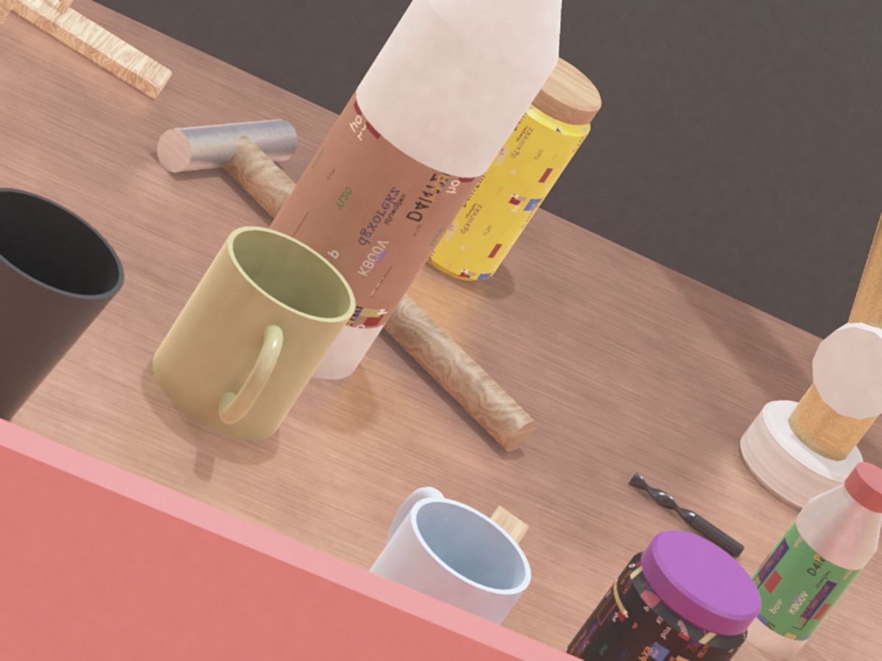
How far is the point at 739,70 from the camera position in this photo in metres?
2.685

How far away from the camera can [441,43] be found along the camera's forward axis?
6.453ft

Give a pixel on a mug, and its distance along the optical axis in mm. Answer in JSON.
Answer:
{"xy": [253, 333], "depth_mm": 1930}

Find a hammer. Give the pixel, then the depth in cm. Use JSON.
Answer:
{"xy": [406, 322], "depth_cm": 214.2}

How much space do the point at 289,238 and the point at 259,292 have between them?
7.5 cm

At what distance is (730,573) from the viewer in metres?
1.896

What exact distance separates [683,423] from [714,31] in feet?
1.580

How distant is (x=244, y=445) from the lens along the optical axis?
6.446ft

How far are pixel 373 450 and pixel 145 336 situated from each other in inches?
5.85

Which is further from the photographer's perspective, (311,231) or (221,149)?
(221,149)

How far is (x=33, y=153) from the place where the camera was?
2.103 m

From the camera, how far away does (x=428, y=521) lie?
187.5cm

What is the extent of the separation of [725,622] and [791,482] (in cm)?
40.7

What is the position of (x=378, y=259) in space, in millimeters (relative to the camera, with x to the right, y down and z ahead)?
(-36, -41, 2027)

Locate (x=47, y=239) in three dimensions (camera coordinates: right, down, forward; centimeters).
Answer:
(-20.6, -4.8, 185.5)

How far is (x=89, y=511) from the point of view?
1581mm

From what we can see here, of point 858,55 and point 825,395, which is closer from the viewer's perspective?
point 825,395

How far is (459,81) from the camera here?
1970mm

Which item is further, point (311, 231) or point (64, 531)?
point (311, 231)
